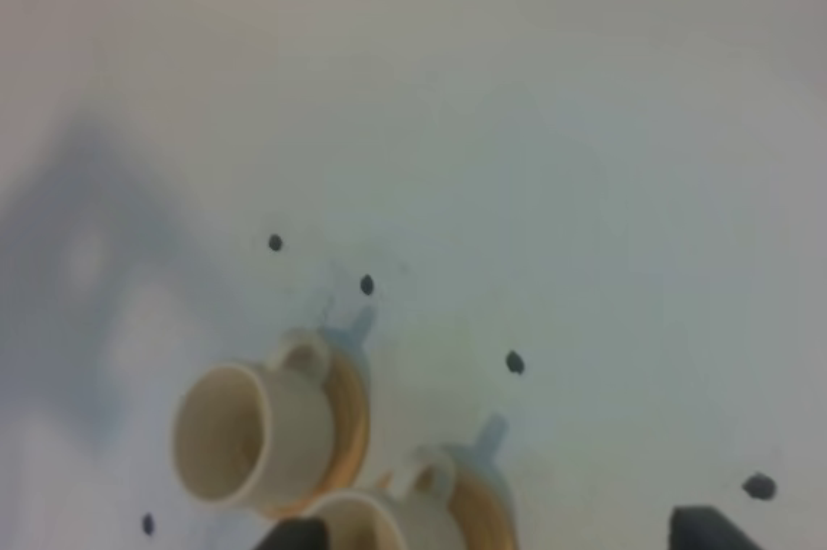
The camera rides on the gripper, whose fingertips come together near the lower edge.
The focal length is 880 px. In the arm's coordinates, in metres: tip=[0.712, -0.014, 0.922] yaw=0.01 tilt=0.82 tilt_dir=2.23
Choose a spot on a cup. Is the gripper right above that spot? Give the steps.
Cup: at (252, 423)
Where the gripper would land: (764, 538)
Error right in the image ≈ -0.202 m
Error up in the image ≈ 0.046 m
Image right, in the arm's axes = (cos(yaw), sin(yaw)) = (cos(0.01), sin(0.01)) = (1.000, 0.010)
Image up, in the arm's axes = (-sin(yaw), cos(yaw)) = (-0.010, 1.000)
Move = error right × image right + error up × image up = -0.202 × (1.000, 0.010) + 0.046 × (-0.010, 1.000) = (-0.202, 0.044) m
Target = tip + move = (0.712, -0.014) + (-0.202, 0.044) = (0.510, 0.030) m
Length of the move = √((-0.202)² + 0.044²) = 0.207 m
Lined up (within 0.02 m)? 0.207 ≥ 0.02, so no
